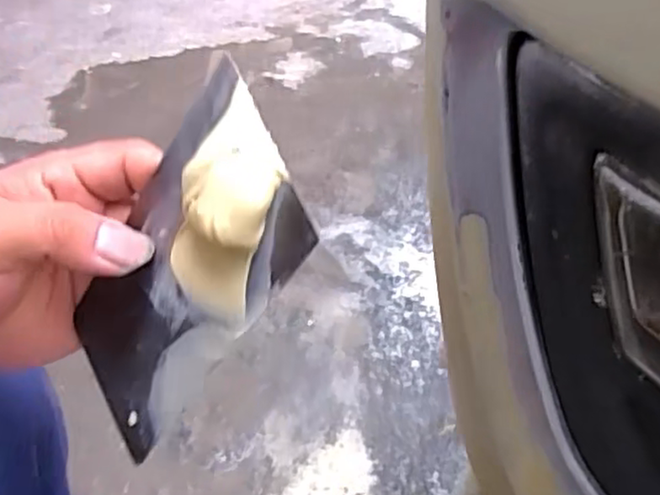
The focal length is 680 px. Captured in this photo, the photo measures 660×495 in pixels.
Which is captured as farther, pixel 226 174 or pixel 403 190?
pixel 403 190

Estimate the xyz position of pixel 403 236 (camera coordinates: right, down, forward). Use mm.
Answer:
(123, -18, 1122)

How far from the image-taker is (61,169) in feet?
0.83

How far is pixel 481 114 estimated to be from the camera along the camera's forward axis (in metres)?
0.21

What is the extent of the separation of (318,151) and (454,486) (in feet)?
2.37

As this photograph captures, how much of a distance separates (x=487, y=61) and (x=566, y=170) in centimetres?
4.1

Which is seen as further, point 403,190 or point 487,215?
point 403,190

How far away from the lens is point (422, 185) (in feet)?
4.12

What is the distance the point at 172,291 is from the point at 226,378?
2.258ft

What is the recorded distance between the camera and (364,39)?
72.93 inches

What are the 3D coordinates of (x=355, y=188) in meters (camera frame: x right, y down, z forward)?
(0.047, -0.107, 1.231)

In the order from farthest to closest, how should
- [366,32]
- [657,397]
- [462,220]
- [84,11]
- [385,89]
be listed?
[84,11] → [366,32] → [385,89] → [462,220] → [657,397]

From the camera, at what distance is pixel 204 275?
0.23 m

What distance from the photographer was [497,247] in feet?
0.75

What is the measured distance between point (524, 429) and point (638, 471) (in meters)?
0.04

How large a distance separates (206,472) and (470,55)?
700mm

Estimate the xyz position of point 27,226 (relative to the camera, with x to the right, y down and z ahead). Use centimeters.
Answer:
(-10.2, -0.7, 22.9)

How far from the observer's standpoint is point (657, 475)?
23.1 centimetres

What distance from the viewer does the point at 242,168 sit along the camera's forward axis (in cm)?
20.9

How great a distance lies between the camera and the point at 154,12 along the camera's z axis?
2.15 m

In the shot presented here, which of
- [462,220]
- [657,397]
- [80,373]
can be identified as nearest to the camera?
[657,397]

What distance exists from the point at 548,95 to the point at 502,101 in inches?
0.71
